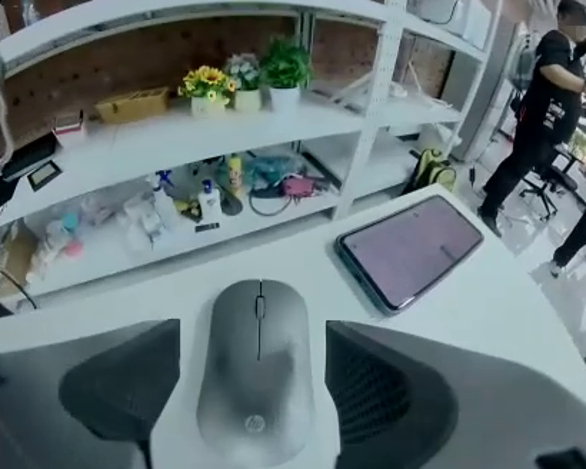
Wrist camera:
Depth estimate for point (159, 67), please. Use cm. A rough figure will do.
Approx. 70 cm.
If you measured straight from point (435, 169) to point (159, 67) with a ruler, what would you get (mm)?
Approx. 1568 mm.
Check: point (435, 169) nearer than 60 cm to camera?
No.
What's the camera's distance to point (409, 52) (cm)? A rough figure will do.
Approx. 131 cm.
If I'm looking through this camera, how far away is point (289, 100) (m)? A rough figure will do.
Approx. 0.72 m.
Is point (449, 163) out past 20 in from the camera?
Yes.
